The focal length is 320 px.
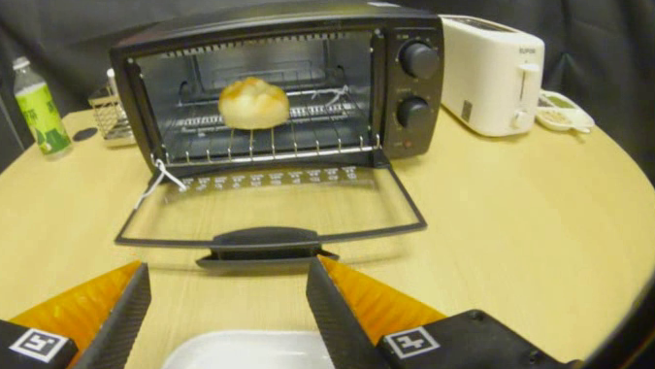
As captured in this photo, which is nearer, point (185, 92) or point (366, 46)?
point (366, 46)

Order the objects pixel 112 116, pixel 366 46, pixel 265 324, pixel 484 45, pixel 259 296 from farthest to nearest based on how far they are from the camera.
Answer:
pixel 112 116
pixel 484 45
pixel 366 46
pixel 259 296
pixel 265 324

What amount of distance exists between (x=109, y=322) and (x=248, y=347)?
141mm

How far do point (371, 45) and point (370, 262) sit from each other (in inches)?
8.89

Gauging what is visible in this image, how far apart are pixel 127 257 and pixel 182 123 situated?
21.5 cm

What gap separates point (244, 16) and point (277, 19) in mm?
63

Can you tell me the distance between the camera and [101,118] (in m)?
0.387

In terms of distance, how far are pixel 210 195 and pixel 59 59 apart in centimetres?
60.2

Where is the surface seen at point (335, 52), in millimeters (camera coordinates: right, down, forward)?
(23, -227, 452)

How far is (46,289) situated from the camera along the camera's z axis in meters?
0.205

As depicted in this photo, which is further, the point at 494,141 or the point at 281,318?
the point at 494,141

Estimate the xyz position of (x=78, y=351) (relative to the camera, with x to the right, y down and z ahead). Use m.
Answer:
(-0.066, 0.062, 0.060)

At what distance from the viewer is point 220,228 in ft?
0.997

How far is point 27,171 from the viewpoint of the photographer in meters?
0.358

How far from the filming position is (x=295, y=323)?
8.67 inches

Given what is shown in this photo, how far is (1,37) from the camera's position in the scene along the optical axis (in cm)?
38.8

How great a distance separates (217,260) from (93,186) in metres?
0.256

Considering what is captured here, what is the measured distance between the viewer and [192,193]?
0.344m

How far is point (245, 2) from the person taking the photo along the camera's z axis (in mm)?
528

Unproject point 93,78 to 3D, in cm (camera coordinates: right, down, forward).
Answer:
(-51.9, -27.7, 53.9)

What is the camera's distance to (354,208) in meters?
0.329

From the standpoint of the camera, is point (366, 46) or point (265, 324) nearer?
point (265, 324)

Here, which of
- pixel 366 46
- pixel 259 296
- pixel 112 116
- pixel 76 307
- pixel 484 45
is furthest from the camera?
pixel 112 116
